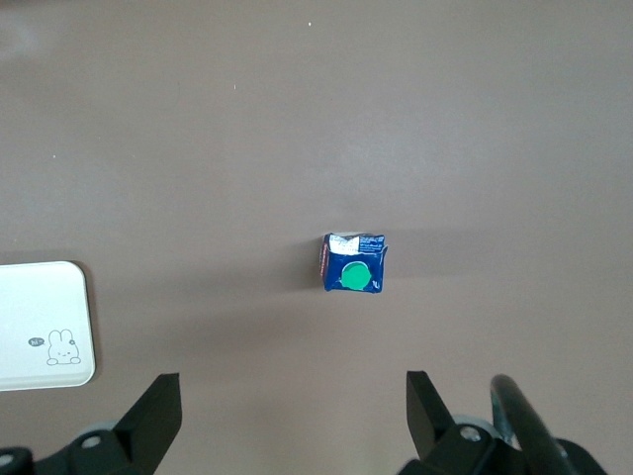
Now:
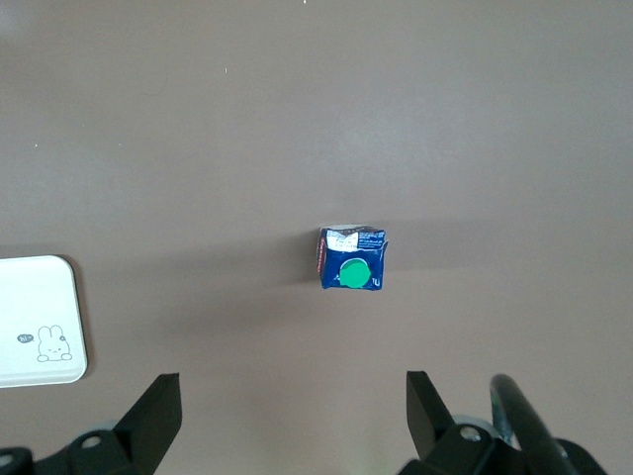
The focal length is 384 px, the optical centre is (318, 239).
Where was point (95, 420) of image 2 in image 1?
[98, 422]
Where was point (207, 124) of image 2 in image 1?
[216, 137]
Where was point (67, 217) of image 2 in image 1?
[81, 224]
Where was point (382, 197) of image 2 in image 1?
[382, 207]
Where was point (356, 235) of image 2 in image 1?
[357, 239]
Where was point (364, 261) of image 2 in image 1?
[365, 264]
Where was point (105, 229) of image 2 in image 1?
[116, 236]
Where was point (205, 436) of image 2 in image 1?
[208, 441]
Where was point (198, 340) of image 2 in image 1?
[203, 345]
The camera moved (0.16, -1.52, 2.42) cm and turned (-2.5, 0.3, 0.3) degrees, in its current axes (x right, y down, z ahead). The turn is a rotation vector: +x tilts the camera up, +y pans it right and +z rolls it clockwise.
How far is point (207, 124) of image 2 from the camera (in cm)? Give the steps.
Same point in image 1: (216, 137)
Lens distortion: small
Corrected for the turn = (216, 137) rotated by (2.5, -0.3, -0.3) degrees = (212, 119)
Parallax in x = 212 - 207 = 5 px, too small to triangulate
Estimated depth ~ 59.9 cm
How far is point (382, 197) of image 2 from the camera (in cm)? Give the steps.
Same point in image 1: (382, 207)
Lens distortion: small
Corrected for the turn = (382, 207) rotated by (2.5, -0.3, -0.3) degrees = (380, 190)
Parallax in y = 190 - 197 = -7 px, too small to triangulate
Estimated depth ~ 61.1 cm
